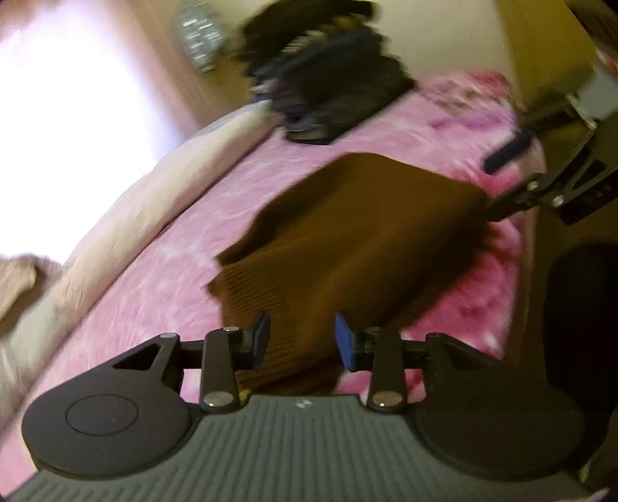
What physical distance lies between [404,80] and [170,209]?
0.667 metres

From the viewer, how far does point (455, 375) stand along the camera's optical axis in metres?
0.066

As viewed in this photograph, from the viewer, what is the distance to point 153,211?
63.0cm

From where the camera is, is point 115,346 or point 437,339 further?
point 115,346

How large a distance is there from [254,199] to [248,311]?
0.993ft

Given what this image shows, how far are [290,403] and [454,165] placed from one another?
345 millimetres

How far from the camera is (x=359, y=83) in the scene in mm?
560

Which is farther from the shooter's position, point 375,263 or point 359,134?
point 359,134

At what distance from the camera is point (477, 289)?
0.620ft

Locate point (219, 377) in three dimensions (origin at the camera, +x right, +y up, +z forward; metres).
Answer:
(-0.024, -0.033, 0.071)

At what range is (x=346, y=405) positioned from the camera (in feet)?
0.207

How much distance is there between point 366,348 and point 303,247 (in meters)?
0.168

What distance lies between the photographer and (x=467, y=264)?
208mm

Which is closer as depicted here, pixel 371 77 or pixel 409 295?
pixel 409 295

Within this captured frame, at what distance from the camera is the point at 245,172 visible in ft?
2.233

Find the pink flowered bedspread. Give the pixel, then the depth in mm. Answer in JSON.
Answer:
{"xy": [162, 278], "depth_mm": 445}

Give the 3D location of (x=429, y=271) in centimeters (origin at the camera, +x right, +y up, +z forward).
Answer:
(9.4, -1.2, 20.9)

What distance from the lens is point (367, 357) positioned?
0.331ft

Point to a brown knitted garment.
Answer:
(348, 247)
